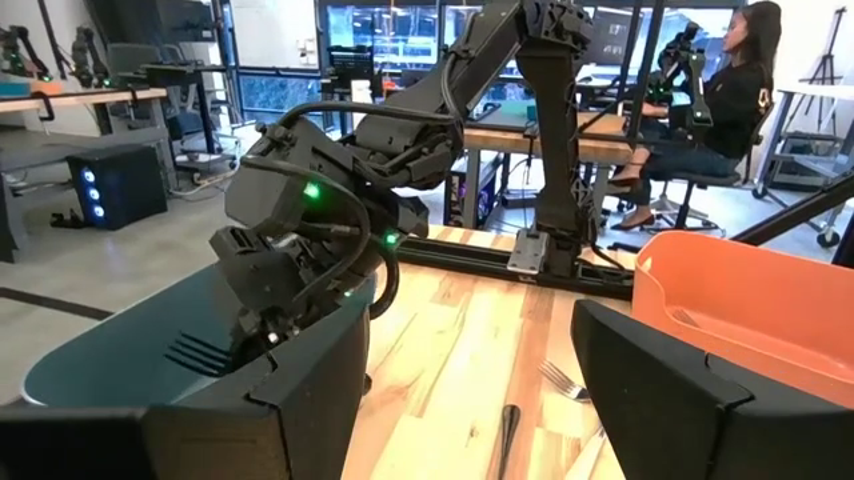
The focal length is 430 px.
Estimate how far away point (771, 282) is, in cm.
53.4
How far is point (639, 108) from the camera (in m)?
1.812
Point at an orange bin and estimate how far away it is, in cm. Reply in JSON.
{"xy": [749, 300], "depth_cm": 55.3}
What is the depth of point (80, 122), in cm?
300.6
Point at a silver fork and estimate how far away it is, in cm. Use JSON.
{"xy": [567, 387], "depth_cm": 47.3}
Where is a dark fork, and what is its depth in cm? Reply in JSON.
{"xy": [194, 354], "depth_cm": 44.0}
